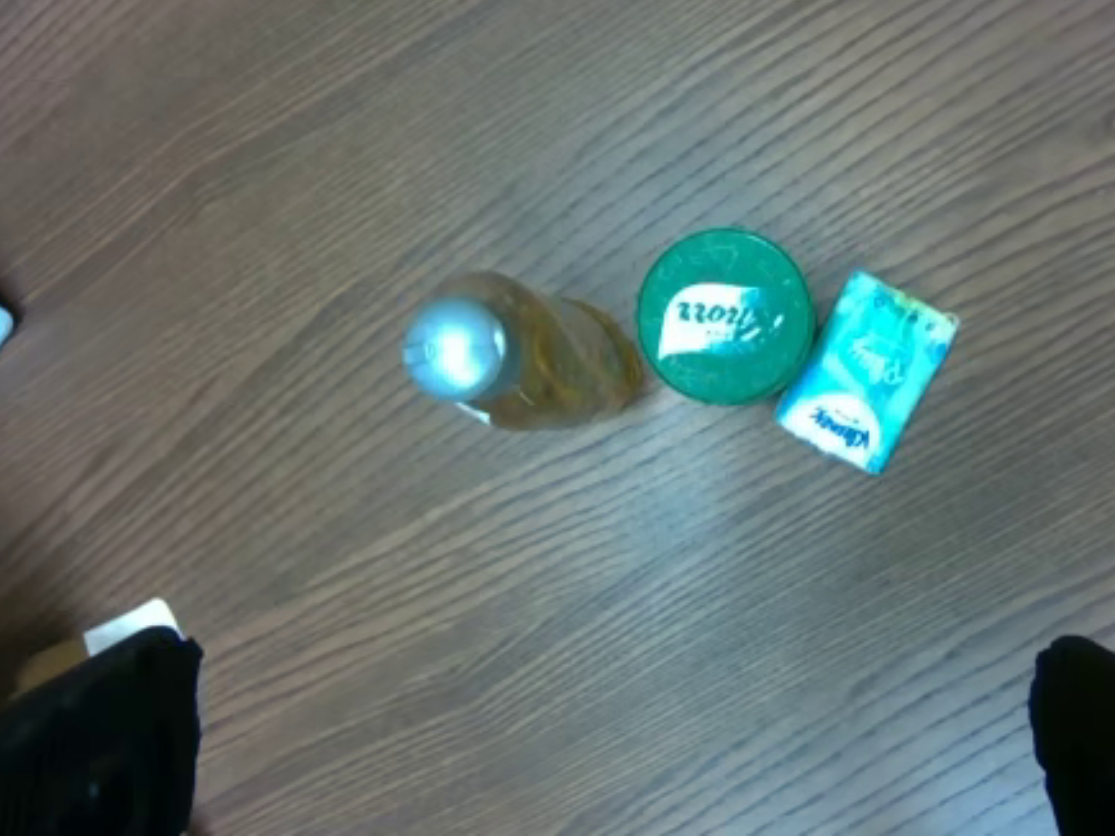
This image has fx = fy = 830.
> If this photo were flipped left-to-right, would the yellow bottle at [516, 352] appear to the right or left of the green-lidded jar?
Right
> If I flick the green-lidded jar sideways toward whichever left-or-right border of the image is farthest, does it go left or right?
Left
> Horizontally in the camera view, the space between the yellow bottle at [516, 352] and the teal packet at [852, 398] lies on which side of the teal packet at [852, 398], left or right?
Left
